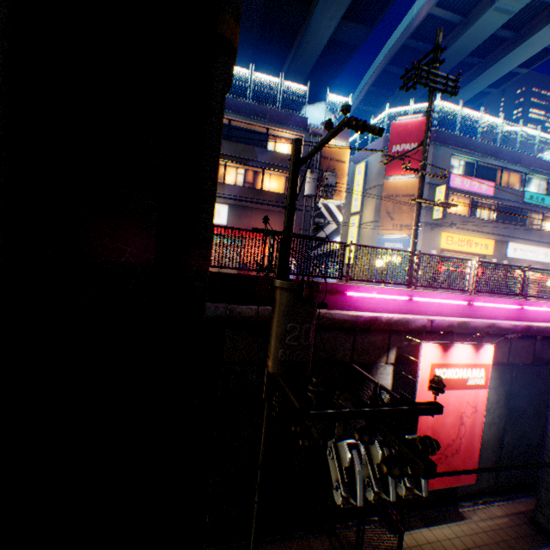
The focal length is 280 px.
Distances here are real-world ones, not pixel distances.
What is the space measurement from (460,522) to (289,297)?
33.1ft

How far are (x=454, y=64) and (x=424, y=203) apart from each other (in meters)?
28.4

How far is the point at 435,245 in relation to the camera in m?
21.6

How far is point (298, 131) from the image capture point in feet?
68.6

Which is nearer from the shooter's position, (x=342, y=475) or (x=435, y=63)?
(x=342, y=475)

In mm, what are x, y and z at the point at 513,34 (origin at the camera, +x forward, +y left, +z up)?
(24969, -21653, 21809)

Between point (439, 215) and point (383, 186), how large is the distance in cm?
477

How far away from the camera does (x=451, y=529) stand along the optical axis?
8312mm

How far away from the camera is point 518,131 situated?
23.3 m

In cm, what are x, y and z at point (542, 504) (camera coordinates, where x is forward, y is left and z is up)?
(863, -840, -722)

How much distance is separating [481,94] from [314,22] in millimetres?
23211

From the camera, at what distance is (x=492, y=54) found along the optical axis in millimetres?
27328

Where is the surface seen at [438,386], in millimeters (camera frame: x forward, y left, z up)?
(2588, -1541, -1047)

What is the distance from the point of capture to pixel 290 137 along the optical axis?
21.5 meters

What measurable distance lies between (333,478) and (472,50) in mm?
37079

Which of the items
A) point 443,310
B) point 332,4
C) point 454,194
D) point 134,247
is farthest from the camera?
point 332,4

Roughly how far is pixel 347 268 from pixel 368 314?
1482mm

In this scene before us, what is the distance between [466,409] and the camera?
324 inches

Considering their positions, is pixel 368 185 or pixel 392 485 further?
pixel 368 185

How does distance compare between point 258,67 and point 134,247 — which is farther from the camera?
point 258,67

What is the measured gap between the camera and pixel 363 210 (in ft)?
80.3

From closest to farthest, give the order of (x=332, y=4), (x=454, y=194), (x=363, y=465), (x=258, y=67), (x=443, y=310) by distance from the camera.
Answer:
(x=363, y=465) < (x=443, y=310) < (x=454, y=194) < (x=332, y=4) < (x=258, y=67)

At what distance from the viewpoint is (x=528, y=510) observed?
9359 millimetres
